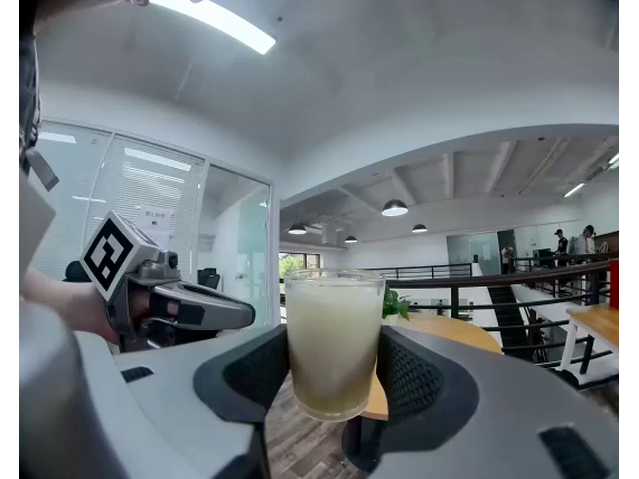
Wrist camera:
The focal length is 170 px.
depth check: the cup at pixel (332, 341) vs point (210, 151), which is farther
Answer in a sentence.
Of the two, the cup at pixel (332, 341) and point (210, 151), the farther is point (210, 151).
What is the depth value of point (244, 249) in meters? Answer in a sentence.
Point (244, 249) sits 2.28m from the camera.
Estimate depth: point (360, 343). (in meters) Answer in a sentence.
In camera coordinates, point (360, 343) has a depth of 0.08m.
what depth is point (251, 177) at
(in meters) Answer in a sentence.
From the lens, point (251, 177) is about 2.19m away.
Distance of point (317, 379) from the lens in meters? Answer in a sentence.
Relative to the camera, point (317, 379) sits at a depth of 0.08m.
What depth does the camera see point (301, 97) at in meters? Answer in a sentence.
Looking through the camera, point (301, 97) is about 2.13m away.
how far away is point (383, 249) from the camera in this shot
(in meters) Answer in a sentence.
The depth at point (383, 249) is 6.89m.
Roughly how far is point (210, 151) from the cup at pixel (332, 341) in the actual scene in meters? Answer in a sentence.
The cup at pixel (332, 341) lies at a distance from point (210, 151) of about 2.46m.
